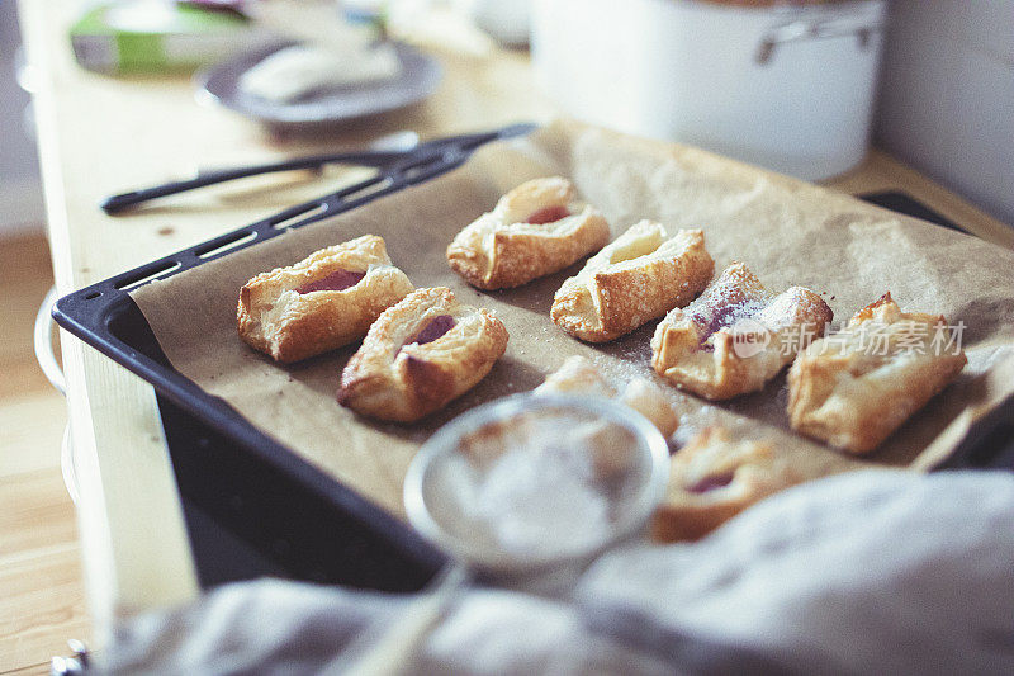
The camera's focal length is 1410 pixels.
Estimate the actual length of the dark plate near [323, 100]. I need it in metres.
0.20 metres

